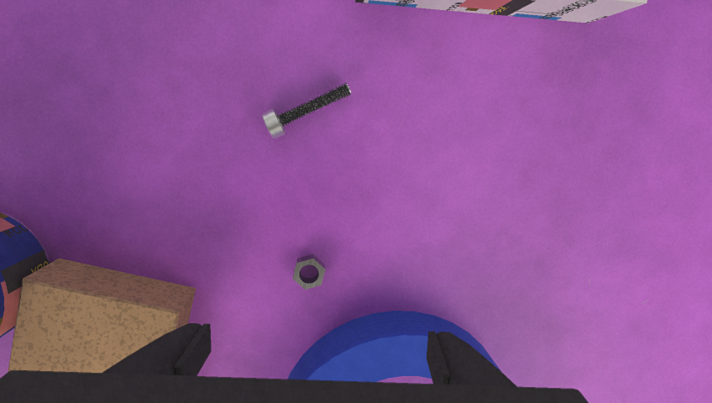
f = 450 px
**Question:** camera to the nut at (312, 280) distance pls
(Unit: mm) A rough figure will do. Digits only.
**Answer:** 199

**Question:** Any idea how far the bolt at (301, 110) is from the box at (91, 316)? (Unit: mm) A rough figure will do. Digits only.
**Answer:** 114

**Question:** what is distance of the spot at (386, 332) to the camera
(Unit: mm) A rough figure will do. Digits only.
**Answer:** 189

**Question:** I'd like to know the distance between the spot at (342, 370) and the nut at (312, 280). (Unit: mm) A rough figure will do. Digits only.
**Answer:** 40

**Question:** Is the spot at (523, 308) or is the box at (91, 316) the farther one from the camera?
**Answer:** spot at (523, 308)

